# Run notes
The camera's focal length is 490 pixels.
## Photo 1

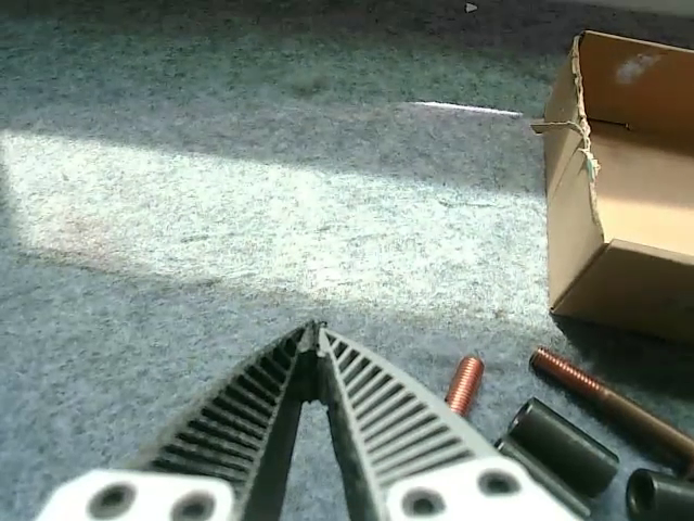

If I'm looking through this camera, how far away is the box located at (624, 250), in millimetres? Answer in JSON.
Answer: {"estimate_mm": 178}
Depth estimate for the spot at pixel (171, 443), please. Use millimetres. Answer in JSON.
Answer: {"estimate_mm": 85}
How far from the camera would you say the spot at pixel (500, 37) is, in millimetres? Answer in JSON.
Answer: {"estimate_mm": 356}
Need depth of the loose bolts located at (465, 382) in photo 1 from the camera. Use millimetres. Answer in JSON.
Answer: {"estimate_mm": 192}
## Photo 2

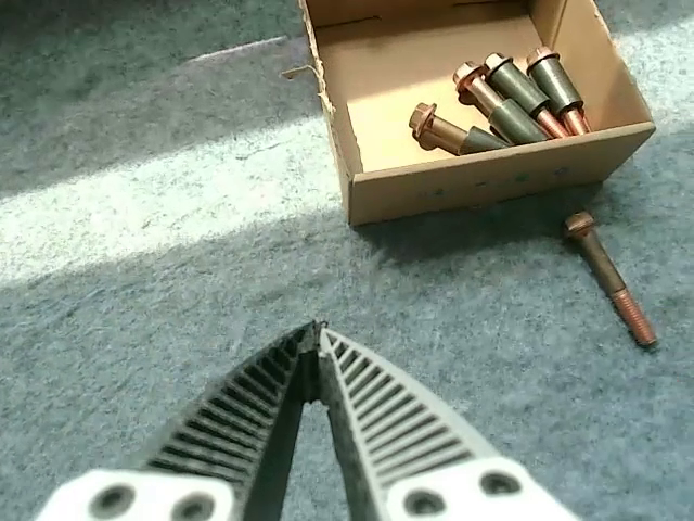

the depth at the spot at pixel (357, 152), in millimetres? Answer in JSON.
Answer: {"estimate_mm": 289}
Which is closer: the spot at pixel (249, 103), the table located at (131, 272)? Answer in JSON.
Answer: {"estimate": "table located at (131, 272)"}
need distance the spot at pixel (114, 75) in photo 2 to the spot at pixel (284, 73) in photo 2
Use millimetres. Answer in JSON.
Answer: {"estimate_mm": 109}
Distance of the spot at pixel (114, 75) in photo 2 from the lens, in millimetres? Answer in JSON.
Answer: {"estimate_mm": 315}
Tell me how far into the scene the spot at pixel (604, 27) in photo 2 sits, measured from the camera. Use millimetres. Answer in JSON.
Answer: {"estimate_mm": 264}
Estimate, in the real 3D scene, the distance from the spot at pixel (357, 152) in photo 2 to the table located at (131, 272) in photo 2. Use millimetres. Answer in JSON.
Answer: {"estimate_mm": 143}
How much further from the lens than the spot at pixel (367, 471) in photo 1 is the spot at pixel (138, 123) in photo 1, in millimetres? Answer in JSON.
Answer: {"estimate_mm": 193}
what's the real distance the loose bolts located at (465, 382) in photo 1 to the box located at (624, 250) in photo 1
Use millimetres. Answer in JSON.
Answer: {"estimate_mm": 76}
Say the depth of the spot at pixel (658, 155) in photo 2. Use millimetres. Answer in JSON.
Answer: {"estimate_mm": 290}
